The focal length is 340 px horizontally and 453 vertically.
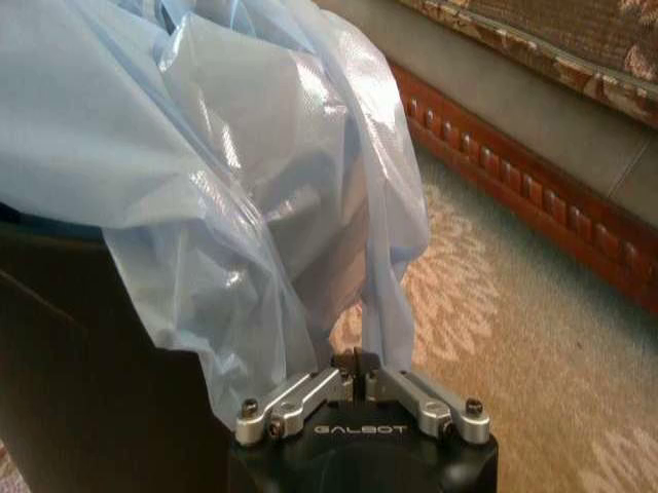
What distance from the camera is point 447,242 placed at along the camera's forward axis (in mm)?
633

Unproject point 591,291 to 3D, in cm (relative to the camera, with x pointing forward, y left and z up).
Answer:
(64.1, -50.0, -5.8)

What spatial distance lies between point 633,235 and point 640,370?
6.87 inches

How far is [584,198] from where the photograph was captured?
51.9 centimetres

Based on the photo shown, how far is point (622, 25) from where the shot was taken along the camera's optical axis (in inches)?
15.19

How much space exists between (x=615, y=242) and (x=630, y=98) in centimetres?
17.8

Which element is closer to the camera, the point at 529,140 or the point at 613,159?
the point at 613,159

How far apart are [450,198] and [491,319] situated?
10.58 inches

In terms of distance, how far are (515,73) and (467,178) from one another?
0.148 m

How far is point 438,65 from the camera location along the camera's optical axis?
24.38 inches

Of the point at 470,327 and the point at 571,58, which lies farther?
the point at 470,327

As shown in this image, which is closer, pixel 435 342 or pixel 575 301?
pixel 435 342

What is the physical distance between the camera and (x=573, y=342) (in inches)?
21.35

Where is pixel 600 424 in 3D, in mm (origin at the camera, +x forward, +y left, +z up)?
(450, -364, -177)

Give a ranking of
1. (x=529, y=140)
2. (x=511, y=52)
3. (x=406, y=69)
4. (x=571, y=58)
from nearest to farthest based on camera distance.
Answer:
1. (x=571, y=58)
2. (x=511, y=52)
3. (x=529, y=140)
4. (x=406, y=69)

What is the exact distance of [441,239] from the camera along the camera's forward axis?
63.5 centimetres

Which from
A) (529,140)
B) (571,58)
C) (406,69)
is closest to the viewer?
(571,58)

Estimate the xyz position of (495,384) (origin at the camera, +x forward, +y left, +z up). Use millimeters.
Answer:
(453, -221, -136)

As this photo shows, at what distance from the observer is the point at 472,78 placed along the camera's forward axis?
1.929ft

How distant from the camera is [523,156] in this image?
0.559 meters

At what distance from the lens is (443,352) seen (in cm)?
46.8

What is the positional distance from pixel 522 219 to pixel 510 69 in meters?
0.189

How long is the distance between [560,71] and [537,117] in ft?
0.331
